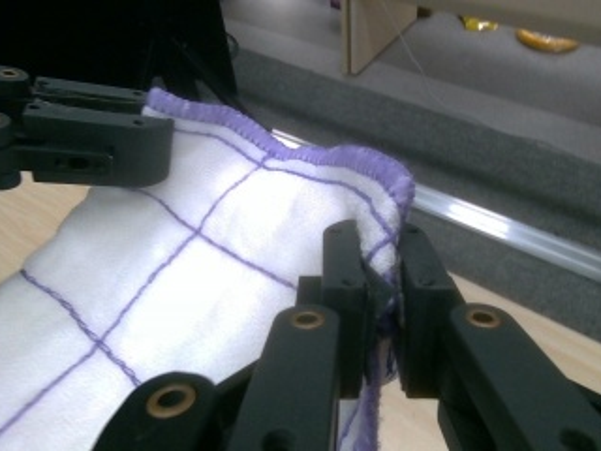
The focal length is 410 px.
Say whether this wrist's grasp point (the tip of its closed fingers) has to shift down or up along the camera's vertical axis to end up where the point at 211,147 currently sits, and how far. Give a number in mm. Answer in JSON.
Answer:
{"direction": "up", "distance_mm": 33}

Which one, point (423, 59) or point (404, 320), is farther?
point (423, 59)

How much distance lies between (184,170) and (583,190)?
54.19 inches

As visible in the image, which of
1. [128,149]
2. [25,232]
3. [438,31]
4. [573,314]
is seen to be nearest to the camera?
[128,149]

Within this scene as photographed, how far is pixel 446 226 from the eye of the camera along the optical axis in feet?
3.818

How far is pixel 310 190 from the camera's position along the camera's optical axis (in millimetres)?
116

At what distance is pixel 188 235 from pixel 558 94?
1.736 m

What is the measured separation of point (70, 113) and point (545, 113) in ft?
5.383

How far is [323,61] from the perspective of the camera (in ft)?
5.729

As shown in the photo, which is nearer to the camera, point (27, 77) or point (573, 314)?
point (27, 77)

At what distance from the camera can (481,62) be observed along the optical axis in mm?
1634

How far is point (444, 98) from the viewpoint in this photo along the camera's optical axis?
4.948 feet

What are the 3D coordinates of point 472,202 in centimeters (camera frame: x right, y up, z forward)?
(52.2, 7.1, 120.2)

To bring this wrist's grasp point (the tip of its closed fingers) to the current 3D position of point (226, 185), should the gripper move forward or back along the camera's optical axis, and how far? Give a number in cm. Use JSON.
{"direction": "forward", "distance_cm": 2.6}

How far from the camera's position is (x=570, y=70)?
1.552 meters

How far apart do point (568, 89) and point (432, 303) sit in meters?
1.807

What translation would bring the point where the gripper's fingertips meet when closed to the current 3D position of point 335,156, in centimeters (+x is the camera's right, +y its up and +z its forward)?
(-0.8, 2.5, 0.1)

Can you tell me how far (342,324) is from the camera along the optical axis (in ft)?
0.240

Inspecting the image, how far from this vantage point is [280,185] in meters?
0.125

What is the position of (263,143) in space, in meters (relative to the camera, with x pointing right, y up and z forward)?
(-0.012, 0.026, 0.133)

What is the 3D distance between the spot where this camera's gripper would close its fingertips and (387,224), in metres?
0.020

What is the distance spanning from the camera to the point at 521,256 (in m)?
1.072

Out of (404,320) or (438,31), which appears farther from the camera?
(438,31)

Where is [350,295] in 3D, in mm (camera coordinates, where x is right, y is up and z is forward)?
(9, -13, 73)

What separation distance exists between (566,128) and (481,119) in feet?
0.943

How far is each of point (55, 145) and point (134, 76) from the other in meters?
1.397

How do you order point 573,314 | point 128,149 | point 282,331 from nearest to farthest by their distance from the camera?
point 282,331 → point 128,149 → point 573,314
